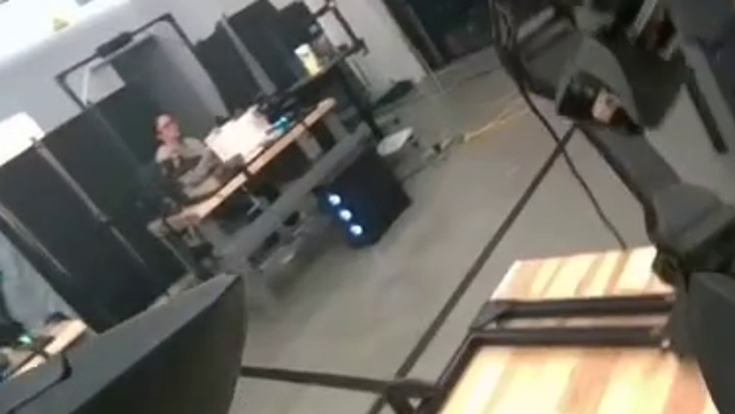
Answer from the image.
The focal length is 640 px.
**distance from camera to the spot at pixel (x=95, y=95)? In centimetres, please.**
It's roughly 419.0 cm from the lens.

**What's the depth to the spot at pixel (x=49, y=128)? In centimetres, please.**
Close to 431.3 cm.

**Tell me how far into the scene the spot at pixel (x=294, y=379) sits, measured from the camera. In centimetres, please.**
313.4 cm, roughly.

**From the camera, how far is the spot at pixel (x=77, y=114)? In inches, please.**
171.4 in or so.

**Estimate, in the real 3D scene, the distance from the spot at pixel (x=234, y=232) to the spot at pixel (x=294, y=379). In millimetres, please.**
Around 1073 mm.

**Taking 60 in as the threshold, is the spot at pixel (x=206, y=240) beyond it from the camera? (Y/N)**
Y

